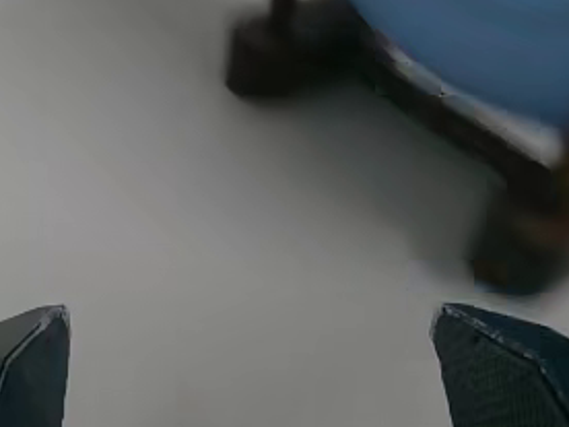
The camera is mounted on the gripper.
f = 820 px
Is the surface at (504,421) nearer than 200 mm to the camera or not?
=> yes
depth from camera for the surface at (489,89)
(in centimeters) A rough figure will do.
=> 20 cm
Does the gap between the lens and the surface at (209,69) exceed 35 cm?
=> no
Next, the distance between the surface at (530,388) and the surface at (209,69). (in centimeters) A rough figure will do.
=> 17 cm
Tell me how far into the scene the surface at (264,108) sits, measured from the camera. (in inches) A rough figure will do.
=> 9 in
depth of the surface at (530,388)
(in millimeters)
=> 79 mm
